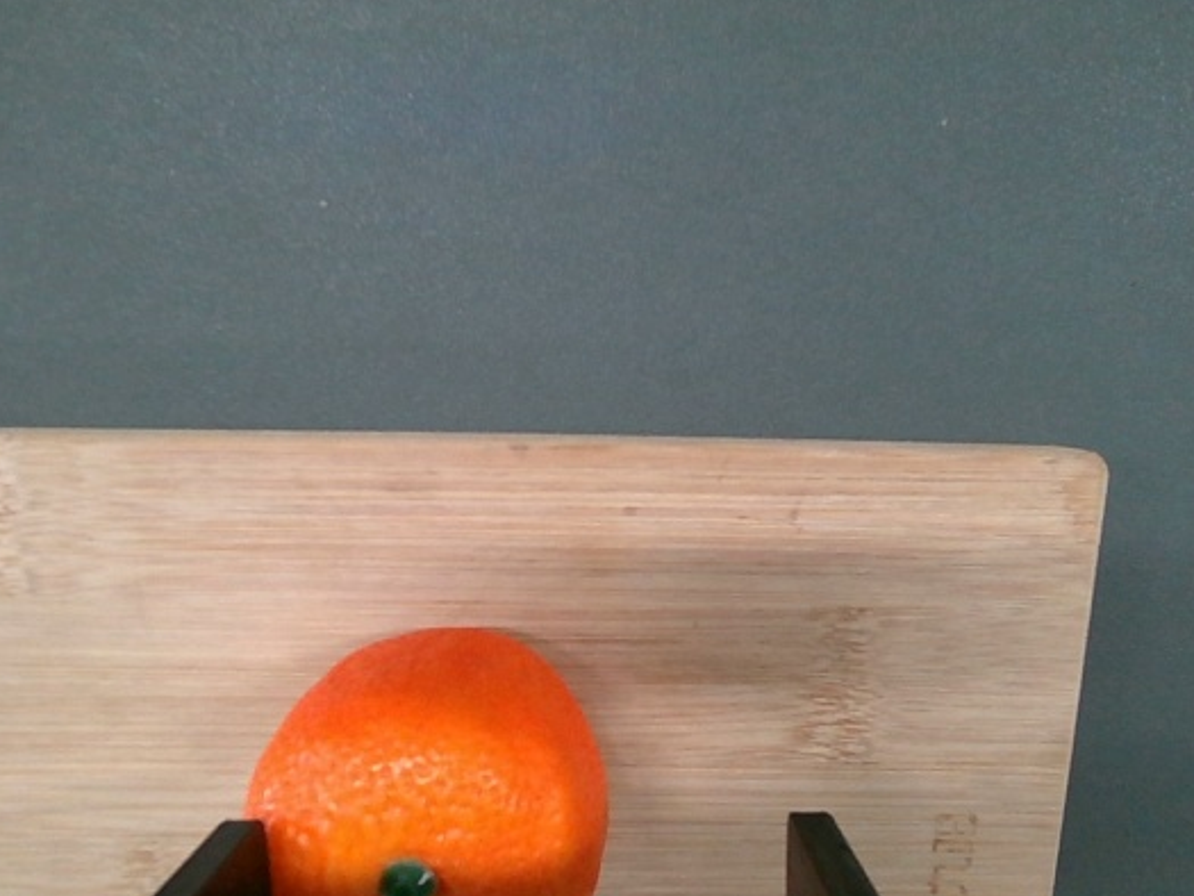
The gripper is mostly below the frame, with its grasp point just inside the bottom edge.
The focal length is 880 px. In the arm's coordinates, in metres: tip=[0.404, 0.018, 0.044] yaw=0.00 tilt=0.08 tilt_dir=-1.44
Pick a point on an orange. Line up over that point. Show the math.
Orange: at (428, 817)
Spot straight below the gripper: (533, 872)
Offset right in the image ≈ -0.016 m
Offset up in the image ≈ 0.021 m
Image right, in the arm's axes = (cos(yaw), sin(yaw)) = (cos(0.00), sin(0.00)) = (1.000, 0.000)
Image up, in the arm's axes = (-sin(yaw), cos(yaw)) = (0.000, 1.000)
Move = offset right · image right + offset up · image up = -0.016 · (1.000, 0.000) + 0.021 · (0.000, 1.000) = (-0.016, 0.021) m
Goal = tip + move = (0.404, 0.018) + (-0.016, 0.021) = (0.388, 0.039) m
Length of the move = √((-0.016)² + 0.021²) = 0.026 m
Lined up to begin with (within 0.02 m)? 0.026 ≥ 0.02, so no
